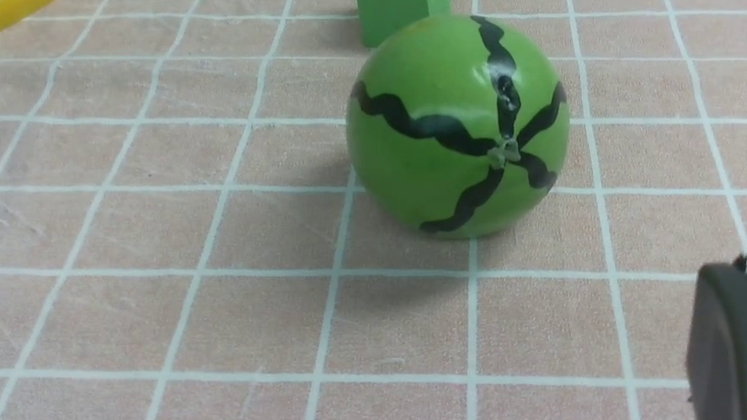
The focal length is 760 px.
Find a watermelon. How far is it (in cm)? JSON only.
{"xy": [456, 103], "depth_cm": 22.7}
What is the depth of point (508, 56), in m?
0.238
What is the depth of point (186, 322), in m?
0.255
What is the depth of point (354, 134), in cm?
24.8
